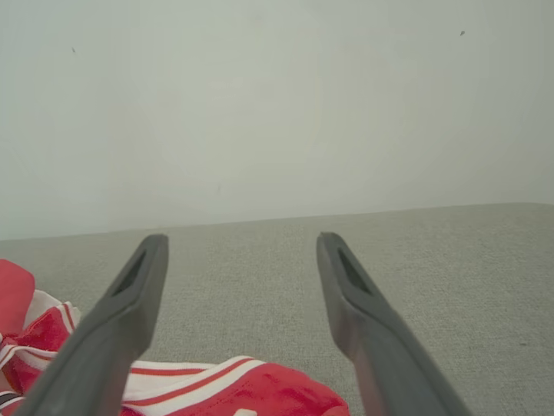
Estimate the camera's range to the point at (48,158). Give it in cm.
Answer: 60.5cm
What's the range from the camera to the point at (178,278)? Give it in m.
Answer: 0.357m
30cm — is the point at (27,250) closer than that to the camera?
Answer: No
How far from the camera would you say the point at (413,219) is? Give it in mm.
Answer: 445mm
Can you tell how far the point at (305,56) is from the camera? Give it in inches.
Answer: 21.3in
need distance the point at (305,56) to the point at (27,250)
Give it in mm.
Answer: 453mm
